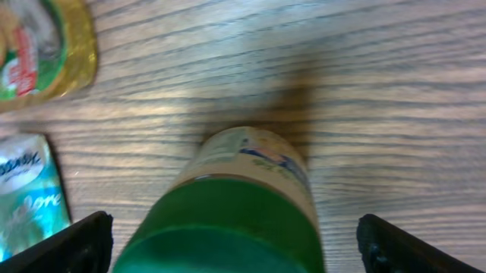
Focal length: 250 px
[request] Where does the snack bag located at x=34, y=216 sit laterally compared with the fingertips, in cm? Reply in plain English.
[reply] 12.8 cm to the left.
[request] How far apart are the jaw tips and the green-lidded jar located at x=231, y=223, in cm? Reply in plain English.
[reply] Roughly 3.0 cm.
[request] What is the remaining forward travel for the fingers to reach the snack bag located at x=34, y=216, in cm? Reply in plain English.
[reply] About 4.4 cm, forward only.
